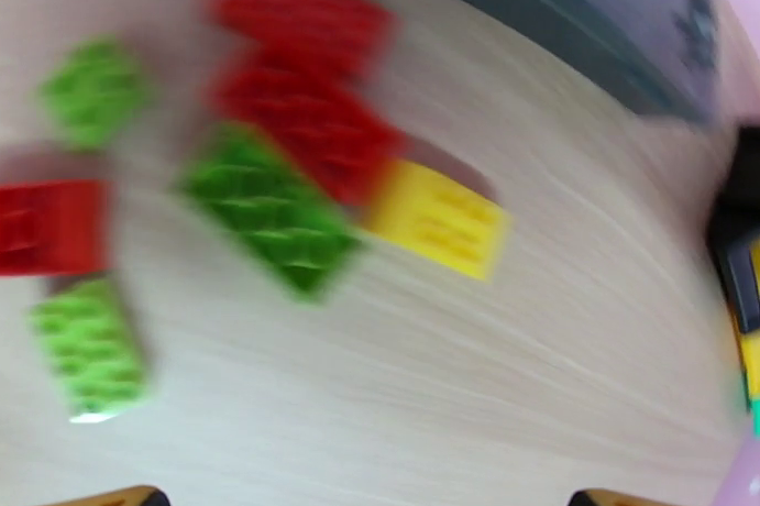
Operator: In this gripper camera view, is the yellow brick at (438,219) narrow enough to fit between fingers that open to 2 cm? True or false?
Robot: False
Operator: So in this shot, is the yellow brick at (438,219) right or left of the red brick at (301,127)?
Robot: right
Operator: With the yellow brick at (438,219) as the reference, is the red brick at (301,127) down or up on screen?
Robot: up
